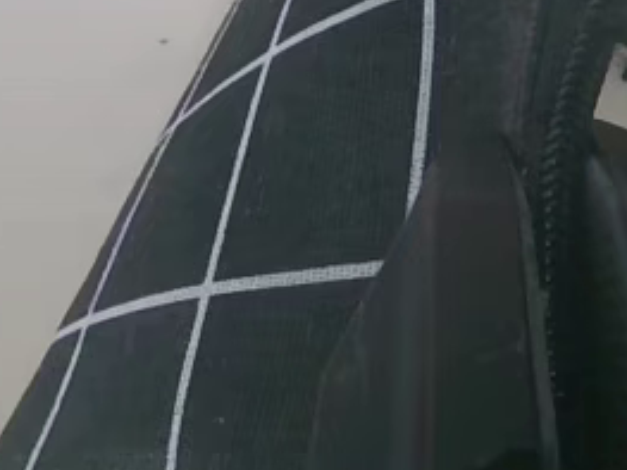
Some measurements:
1. Could you figure out which of the grid pouch located at x=389, y=89 and the spot at pixel x=566, y=75 is farther away? Reply in plain English.
Between the grid pouch located at x=389, y=89 and the spot at pixel x=566, y=75, the greater distance from the camera belongs to the grid pouch located at x=389, y=89.
2. camera to the spot at pixel x=153, y=203 distance pls
Reply in plain English.
Measured from the camera, the spot at pixel x=153, y=203 is 17.6 centimeters away.
3. I'm trying to tell which is farther from the camera, the spot at pixel x=29, y=108 or the spot at pixel x=413, y=168. Reply in plain English.
Between the spot at pixel x=413, y=168 and the spot at pixel x=29, y=108, the one that lies farther from the camera is the spot at pixel x=29, y=108.
4. Estimate the distance from the camera to the spot at pixel x=220, y=266. Reply in plain English.
The camera sees the spot at pixel x=220, y=266 at a depth of 14.4 centimeters.
